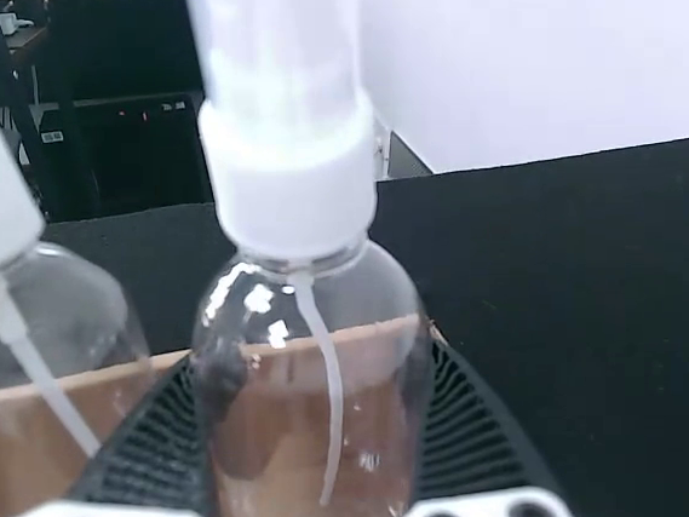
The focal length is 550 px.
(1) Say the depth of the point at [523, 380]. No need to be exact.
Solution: 19 cm.
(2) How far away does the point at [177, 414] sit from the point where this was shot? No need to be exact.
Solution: 10 cm.
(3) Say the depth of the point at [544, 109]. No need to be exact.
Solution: 77 cm.
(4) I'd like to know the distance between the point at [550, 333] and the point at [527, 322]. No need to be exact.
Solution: 1 cm.
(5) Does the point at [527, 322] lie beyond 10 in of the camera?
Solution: No.
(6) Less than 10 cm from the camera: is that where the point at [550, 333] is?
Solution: No.
